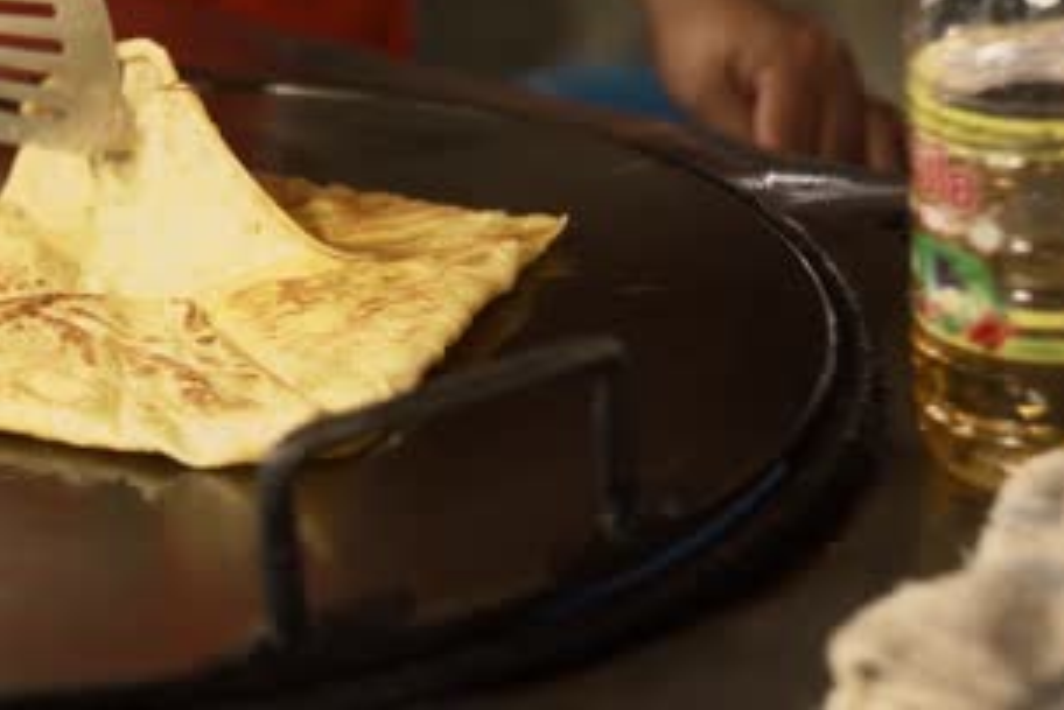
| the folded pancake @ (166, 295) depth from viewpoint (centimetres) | 125.2 |
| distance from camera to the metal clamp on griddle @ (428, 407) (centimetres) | 106.3 |
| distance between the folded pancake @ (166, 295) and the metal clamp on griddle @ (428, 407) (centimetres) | 20.4 |
